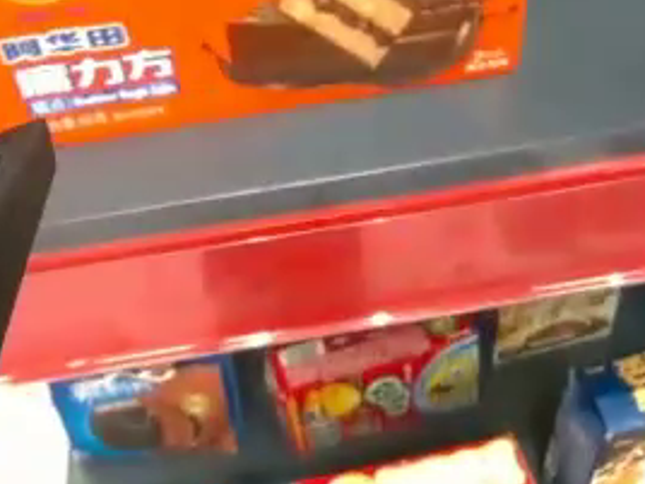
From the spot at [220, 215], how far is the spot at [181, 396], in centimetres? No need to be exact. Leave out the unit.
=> 36
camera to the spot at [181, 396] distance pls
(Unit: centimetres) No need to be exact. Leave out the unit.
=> 57
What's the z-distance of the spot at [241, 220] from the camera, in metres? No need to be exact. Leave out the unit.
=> 0.24
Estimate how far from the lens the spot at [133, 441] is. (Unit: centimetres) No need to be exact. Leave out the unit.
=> 60
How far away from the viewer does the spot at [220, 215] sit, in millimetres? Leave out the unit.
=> 238
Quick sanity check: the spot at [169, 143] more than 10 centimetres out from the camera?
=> Yes.
